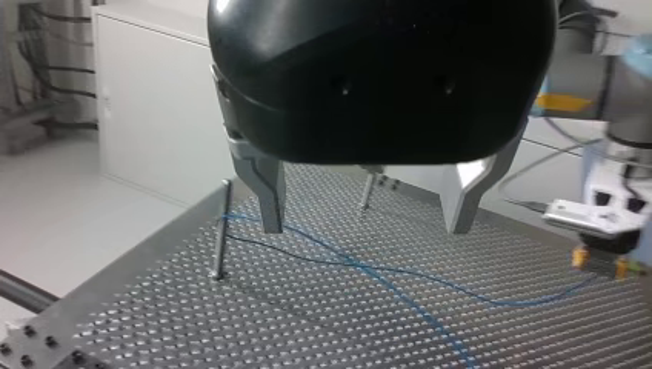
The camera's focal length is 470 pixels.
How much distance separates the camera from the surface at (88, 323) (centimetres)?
roughly 55.1 centimetres
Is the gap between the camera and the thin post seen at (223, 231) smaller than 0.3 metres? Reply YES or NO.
NO
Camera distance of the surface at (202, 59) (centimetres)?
roughly 160.2 centimetres
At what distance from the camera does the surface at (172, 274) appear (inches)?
roughly 25.5 inches
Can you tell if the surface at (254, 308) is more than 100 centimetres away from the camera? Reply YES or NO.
NO
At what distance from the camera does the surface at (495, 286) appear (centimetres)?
roughly 76.4 centimetres
